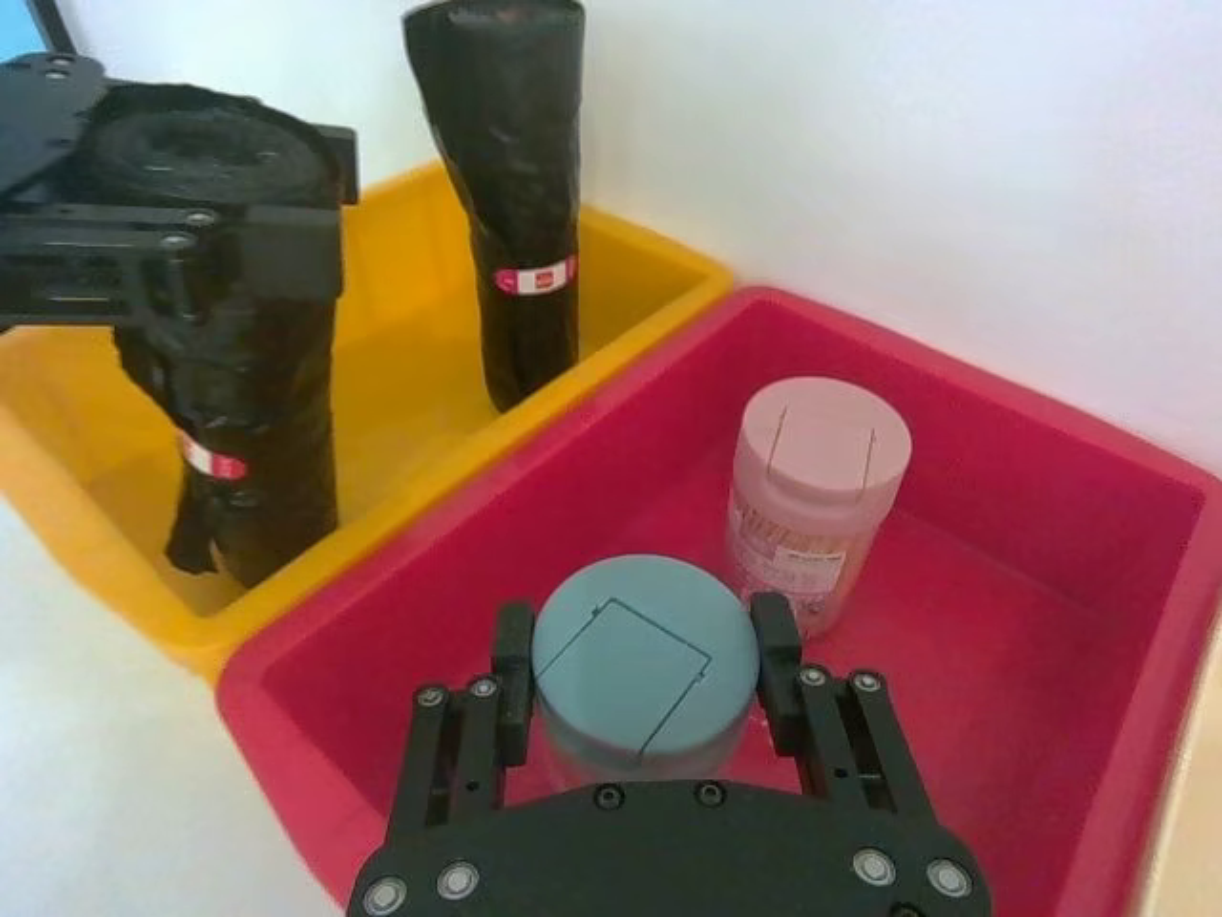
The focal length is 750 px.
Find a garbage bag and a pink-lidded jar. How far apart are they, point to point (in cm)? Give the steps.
Garbage bag: at (493, 62), depth ≈ 21.9 cm
Pink-lidded jar: at (825, 447), depth ≈ 20.7 cm
Difference across the image ≈ 14.7 cm
Depth difference = 21.9 - 20.7 = 1.2 cm
Straight-line distance = √(difference across the image² + depth difference²) = √(14.7² + 1.2²) = 14.7 cm
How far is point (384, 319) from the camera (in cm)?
36.7
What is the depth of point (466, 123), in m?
0.233
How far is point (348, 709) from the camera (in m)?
0.198
